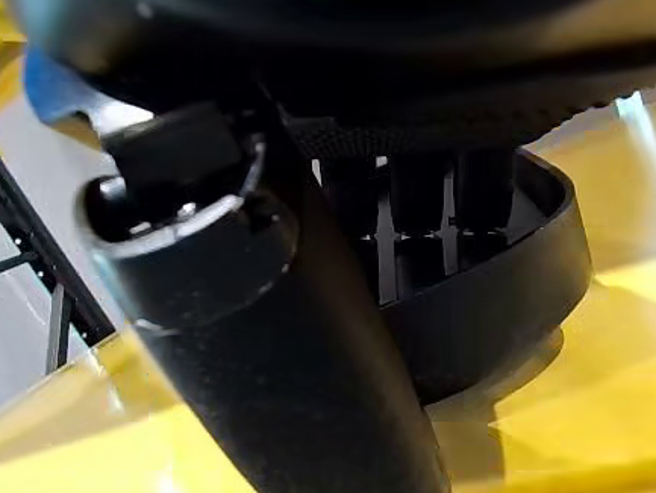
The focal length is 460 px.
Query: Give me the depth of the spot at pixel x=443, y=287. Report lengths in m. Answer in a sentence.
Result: The depth is 0.093 m.
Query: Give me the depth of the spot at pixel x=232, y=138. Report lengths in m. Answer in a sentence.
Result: The depth is 0.052 m.
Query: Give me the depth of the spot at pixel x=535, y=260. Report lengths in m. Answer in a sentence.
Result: The depth is 0.097 m.
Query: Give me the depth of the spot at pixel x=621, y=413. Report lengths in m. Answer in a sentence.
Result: The depth is 0.088 m.
